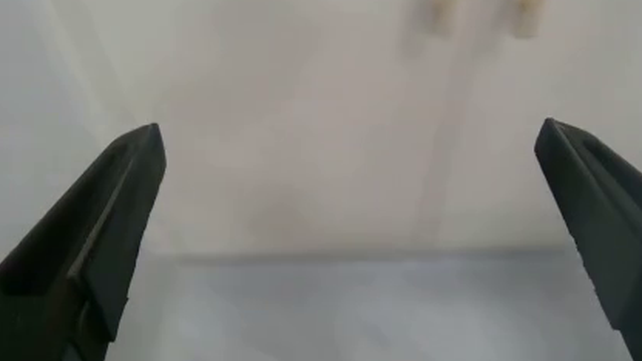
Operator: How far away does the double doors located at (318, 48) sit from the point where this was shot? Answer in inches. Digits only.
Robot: 19.0
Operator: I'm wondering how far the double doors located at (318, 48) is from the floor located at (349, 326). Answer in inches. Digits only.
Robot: 21.1
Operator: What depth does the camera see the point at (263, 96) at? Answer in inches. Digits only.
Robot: 20.7
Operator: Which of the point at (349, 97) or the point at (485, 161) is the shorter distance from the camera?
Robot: point at (349, 97)
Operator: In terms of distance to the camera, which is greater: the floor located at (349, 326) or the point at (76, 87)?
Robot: floor located at (349, 326)
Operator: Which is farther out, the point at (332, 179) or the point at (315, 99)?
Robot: point at (332, 179)
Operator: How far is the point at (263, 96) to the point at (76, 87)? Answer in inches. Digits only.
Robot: 7.5
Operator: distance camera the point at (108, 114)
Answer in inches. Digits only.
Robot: 21.4
